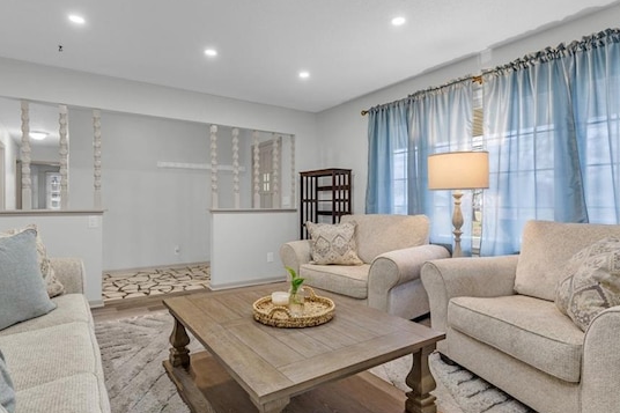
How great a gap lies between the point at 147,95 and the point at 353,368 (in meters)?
3.62

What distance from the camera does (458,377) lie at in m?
2.09

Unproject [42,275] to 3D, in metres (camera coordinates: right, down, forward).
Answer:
(-1.48, 0.38, 1.91)

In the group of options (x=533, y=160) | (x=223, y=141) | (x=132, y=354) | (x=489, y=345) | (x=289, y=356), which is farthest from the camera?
(x=223, y=141)

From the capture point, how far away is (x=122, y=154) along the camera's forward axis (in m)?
5.23

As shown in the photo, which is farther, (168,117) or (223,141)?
(223,141)

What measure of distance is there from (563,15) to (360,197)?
8.30 feet

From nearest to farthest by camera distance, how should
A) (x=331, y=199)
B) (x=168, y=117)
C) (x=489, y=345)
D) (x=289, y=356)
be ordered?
1. (x=289, y=356)
2. (x=489, y=345)
3. (x=168, y=117)
4. (x=331, y=199)

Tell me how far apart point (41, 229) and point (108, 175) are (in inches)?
82.9

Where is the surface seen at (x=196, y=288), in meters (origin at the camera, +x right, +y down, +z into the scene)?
(-1.37, 0.99, 4.24)

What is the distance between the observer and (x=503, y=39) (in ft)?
9.72

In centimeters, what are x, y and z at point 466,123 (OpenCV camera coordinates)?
(140, -75, 330)

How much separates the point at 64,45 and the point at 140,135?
260 centimetres

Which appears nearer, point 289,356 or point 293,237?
point 289,356

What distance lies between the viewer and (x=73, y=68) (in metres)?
3.35

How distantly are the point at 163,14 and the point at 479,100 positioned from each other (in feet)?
8.64

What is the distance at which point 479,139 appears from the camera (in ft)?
10.6

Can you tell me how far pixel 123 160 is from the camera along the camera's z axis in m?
5.24

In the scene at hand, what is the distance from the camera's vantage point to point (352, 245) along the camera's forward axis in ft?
11.7

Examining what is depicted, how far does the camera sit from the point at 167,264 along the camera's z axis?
5.58 metres

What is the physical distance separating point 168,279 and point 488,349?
13.2 feet

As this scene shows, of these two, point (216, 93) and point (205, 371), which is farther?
point (216, 93)

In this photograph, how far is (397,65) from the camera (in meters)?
3.42
